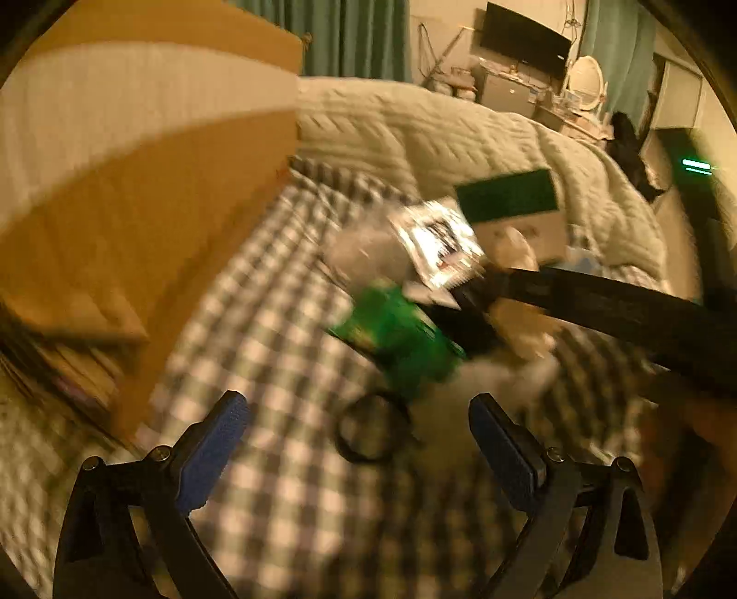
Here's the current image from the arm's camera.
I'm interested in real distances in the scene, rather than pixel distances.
- Next, the distance between point (359, 391) and point (541, 316). Reply in plain English.
- As the crow flies, point (359, 391) to point (541, 316) is 12.4 cm.
- Depth reading at point (574, 243)? Reply in plain English.
- Along the camera's viewing axis, point (574, 243) is 23.1 cm out.
- Under 10 cm from the camera, point (487, 190)? Answer yes or no.
- No
- What depth does the camera see point (408, 408) at? Reply in plain English.
- From the lens, point (408, 408) is about 14.9 cm away.
- What's the depth of point (541, 316) in this frame? Reply in plain English.
- Looking through the camera, point (541, 316) is about 15.4 cm away.
- Say which is nearer to the lens: point (551, 184) or point (356, 156). Reply in plain English.
- For point (551, 184) versus point (356, 156), closer to the camera is point (551, 184).
- Estimate the camera's range to point (359, 391). Reply in plain English.
- Point (359, 391) has a depth from the camera of 14.5 cm.
